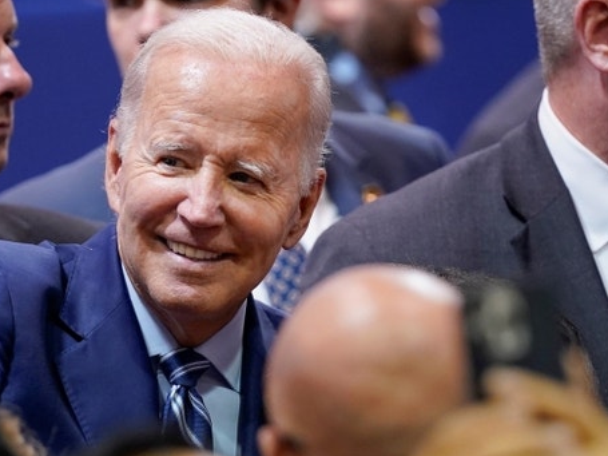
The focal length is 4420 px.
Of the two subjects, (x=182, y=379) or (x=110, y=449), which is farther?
(x=182, y=379)

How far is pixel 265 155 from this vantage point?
6.70 metres

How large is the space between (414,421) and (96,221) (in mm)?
5180

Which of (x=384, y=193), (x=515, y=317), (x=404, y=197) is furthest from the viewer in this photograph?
(x=384, y=193)

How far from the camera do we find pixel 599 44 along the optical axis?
791 centimetres

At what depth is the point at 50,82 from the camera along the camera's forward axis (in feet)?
38.6

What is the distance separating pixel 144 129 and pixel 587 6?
4.74ft

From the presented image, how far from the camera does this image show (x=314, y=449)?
4.00 meters

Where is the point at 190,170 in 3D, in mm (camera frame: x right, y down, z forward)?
(-171, -87, 6669)

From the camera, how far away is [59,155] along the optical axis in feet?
38.9

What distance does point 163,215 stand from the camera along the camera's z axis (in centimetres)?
663

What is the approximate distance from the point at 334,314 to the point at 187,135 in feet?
9.20

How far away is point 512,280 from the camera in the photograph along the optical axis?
749 cm

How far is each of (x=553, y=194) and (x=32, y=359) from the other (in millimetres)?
1468

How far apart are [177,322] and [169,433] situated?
2373mm

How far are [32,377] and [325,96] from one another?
731 millimetres

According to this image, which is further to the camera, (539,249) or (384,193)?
(384,193)

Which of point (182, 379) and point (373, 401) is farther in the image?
point (182, 379)

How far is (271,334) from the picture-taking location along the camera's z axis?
6979 mm

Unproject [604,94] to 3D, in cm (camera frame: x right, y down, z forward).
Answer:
(54, -24, 788)

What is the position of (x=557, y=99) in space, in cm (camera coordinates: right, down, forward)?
(46, -23, 807)

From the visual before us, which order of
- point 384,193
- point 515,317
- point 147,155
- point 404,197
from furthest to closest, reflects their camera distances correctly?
point 384,193 > point 404,197 > point 147,155 > point 515,317

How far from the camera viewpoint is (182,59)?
6.73m
